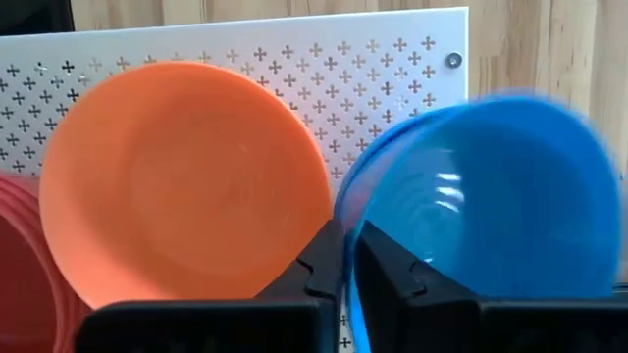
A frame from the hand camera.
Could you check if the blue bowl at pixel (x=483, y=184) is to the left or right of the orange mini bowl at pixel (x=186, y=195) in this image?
right
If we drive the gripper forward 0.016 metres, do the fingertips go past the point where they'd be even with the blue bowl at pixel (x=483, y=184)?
No.
